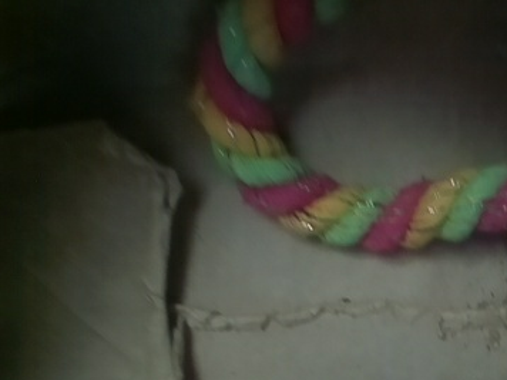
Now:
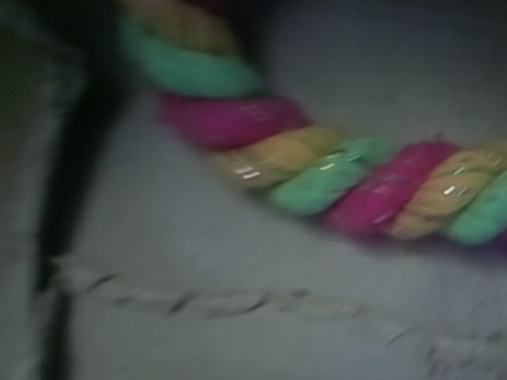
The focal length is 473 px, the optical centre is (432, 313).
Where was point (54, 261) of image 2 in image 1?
[177, 308]
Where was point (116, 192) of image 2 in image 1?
[211, 255]
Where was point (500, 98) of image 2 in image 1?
[454, 145]
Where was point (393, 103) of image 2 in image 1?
[385, 162]
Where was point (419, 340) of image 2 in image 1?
[432, 317]
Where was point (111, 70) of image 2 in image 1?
[194, 174]
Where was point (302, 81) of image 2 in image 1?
[323, 160]
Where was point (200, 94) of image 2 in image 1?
[266, 183]
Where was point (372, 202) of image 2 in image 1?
[384, 230]
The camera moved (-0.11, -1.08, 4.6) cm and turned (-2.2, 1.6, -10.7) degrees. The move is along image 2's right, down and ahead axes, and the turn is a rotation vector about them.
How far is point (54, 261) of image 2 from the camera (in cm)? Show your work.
Same point in image 1: (177, 308)
Lens distortion: too large to triangulate
Estimated depth ≈ 9.2 cm
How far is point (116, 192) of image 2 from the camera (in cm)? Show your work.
Same point in image 1: (211, 255)
Lens distortion: too large to triangulate
Estimated depth ≈ 9.4 cm
